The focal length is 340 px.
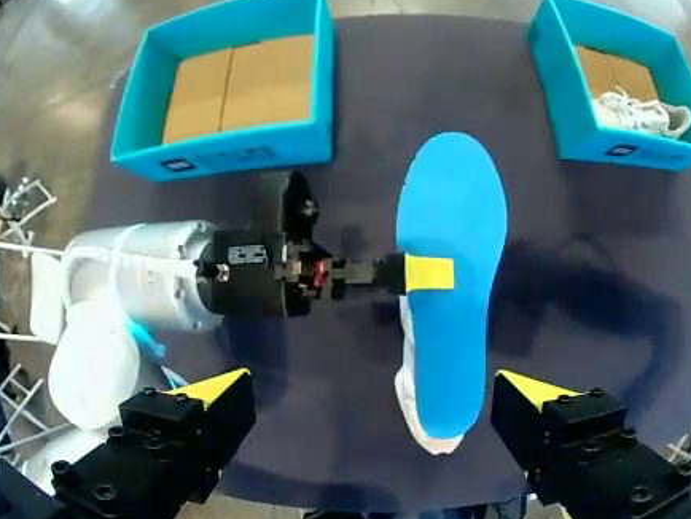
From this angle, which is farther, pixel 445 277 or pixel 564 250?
pixel 564 250

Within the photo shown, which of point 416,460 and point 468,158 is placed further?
point 416,460

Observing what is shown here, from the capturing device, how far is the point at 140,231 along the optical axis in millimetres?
248

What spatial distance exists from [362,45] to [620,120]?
504mm

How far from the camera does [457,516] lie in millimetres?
774

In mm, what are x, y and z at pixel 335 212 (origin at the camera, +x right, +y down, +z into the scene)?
(-17, -76, 540)

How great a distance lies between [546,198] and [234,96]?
23.89 inches

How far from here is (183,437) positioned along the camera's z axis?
68 mm

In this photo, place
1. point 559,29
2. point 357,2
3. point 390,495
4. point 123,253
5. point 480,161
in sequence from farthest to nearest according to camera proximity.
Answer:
point 357,2
point 390,495
point 559,29
point 480,161
point 123,253

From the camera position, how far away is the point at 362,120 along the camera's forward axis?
543 mm

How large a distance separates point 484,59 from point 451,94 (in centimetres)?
11.9

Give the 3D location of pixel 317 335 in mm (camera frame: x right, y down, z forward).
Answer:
(-46, 122, 534)

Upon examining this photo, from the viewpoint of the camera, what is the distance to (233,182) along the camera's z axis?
0.57m

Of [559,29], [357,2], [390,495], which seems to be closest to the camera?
[559,29]

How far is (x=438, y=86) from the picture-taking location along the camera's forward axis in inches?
20.88

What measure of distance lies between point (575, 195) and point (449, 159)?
1.294ft

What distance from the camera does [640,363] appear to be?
1.466ft

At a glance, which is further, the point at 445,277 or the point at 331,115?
the point at 331,115

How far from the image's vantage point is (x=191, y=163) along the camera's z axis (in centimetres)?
50.8

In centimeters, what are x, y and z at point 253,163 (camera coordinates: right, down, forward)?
(-15.7, -16.1, 53.7)

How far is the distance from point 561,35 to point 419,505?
0.88 metres

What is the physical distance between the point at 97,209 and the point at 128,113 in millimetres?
268

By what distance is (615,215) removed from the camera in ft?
1.55
